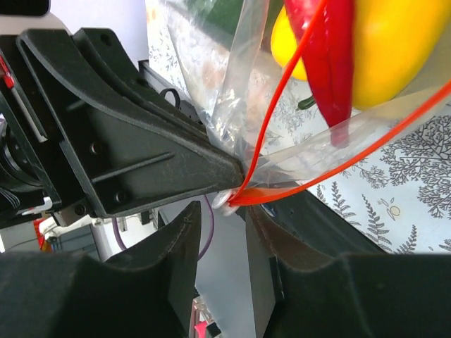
left/right distance from the fingertips to the yellow pepper at <397, 32>
(1) left 6.4 cm (2) right 6.4 cm

2

Guess how far the yellow pepper at <397, 32> is from the lens.
(1) 18.4 cm (2) 10.0 cm

2

